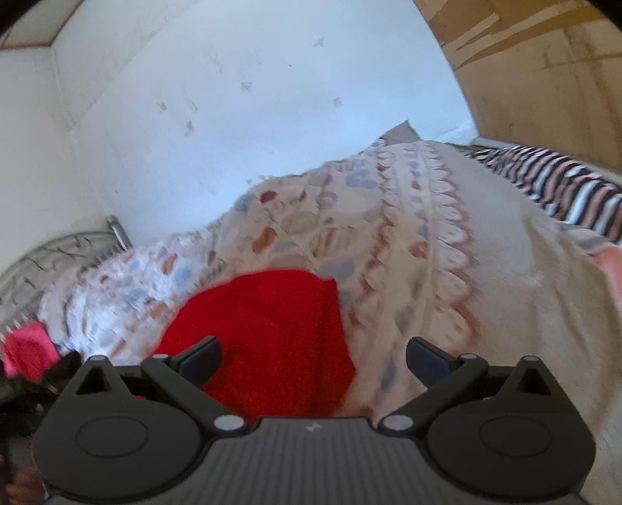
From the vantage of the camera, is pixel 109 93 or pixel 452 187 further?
pixel 109 93

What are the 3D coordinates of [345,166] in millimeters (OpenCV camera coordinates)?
(74, -247, 659)

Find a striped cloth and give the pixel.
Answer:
(560, 187)

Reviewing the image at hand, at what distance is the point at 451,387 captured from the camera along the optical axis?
2.71 inches

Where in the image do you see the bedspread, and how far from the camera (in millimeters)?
[408,272], 274 millimeters

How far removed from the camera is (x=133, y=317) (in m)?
0.599

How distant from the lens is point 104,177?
158.0 cm

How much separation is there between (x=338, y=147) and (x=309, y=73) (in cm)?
40.8

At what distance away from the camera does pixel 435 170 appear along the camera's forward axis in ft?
1.511

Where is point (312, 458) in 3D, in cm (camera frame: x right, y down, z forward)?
(0.0, 3.5, 4.6)

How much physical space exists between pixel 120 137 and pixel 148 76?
1.475 ft

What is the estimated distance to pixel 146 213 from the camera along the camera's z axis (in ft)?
5.453

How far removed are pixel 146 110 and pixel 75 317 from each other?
1303 mm

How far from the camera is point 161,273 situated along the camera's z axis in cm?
66.2

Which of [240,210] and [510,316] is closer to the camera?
[510,316]

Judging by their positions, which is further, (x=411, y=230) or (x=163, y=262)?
(x=163, y=262)

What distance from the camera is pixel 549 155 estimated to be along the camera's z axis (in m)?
0.361

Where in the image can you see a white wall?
(233, 117)

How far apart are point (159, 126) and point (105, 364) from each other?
1.789m

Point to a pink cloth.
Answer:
[27,350]

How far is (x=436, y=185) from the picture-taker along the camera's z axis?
0.419 m
